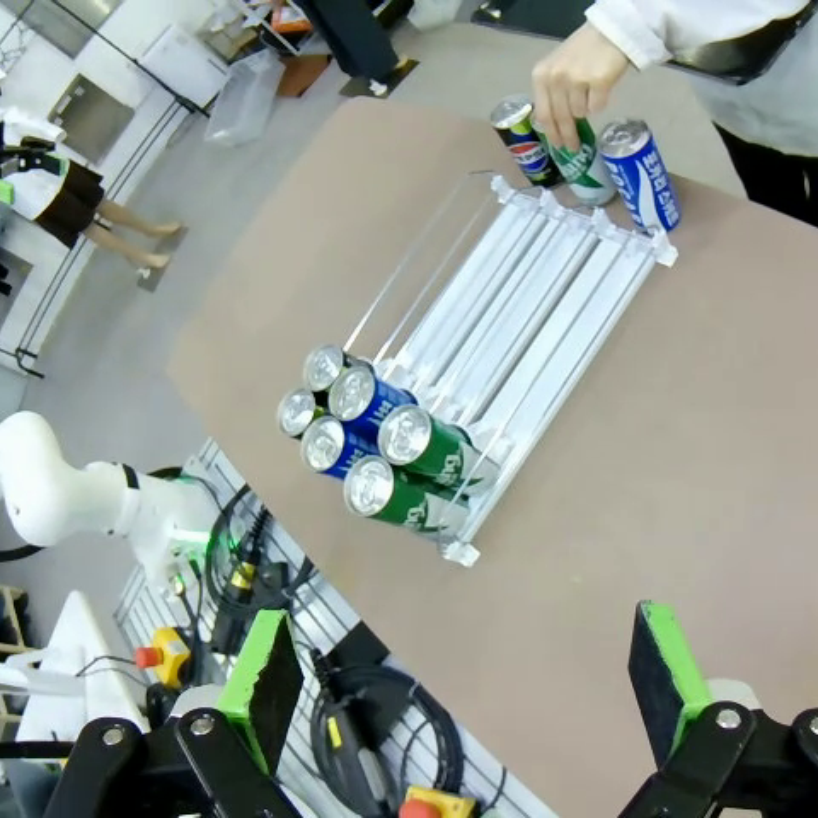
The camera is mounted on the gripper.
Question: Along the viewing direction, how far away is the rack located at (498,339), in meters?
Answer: Estimated at 0.660 m.

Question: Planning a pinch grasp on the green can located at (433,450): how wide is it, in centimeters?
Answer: roughly 4.9 cm

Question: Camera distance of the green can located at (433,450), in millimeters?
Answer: It's 509 mm away.

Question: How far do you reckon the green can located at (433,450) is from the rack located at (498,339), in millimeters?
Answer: Just about 197 mm.

